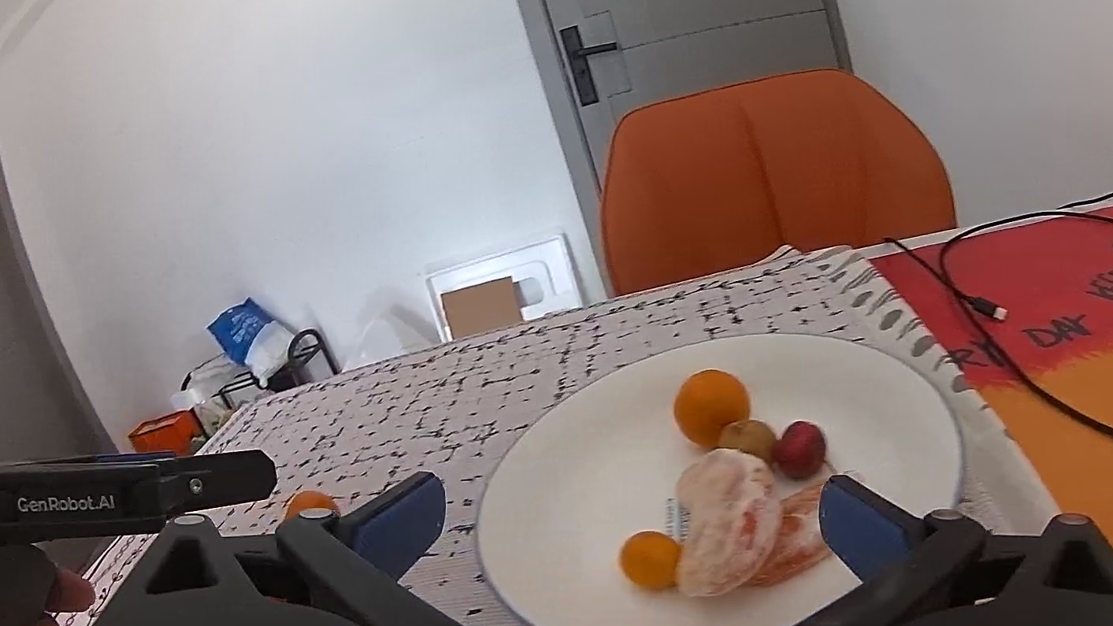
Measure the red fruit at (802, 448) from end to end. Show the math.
Actual size ≈ 2.6 cm
Endpoints: (784, 475), (818, 427)
Apparent size = √((818 - 784)² + (475 - 427)²) = 59 px
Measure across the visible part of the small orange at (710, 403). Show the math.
Actual size ≈ 3.7 cm
Endpoints: (682, 431), (737, 379)
Apparent size = √((737 - 682)² + (431 - 379)²) = 76 px
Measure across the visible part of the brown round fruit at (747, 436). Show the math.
Actual size ≈ 2.4 cm
Endpoints: (723, 429), (773, 445)
Apparent size = √((773 - 723)² + (445 - 429)²) = 52 px
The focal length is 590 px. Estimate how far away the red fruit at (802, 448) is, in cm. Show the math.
Depth = focal length × actual size / apparent size = 590 × 2.6 / 59 = 26.0 cm
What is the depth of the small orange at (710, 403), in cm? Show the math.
Depth = focal length × actual size / apparent size = 590 × 3.7 / 76 = 28.7 cm
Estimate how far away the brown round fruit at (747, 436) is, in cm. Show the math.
Depth = focal length × actual size / apparent size = 590 × 2.4 / 52 = 27.2 cm
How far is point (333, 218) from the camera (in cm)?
172.2
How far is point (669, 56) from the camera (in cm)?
152.5
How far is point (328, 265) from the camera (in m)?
1.785
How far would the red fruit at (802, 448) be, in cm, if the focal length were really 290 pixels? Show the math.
Depth = focal length × actual size / apparent size = 290 × 2.6 / 59 = 12.8 cm
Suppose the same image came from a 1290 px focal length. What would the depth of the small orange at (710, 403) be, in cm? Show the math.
Depth = focal length × actual size / apparent size = 1290 × 3.7 / 76 = 62.8 cm
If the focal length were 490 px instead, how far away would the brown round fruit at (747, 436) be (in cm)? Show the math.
Depth = focal length × actual size / apparent size = 490 × 2.4 / 52 = 22.6 cm
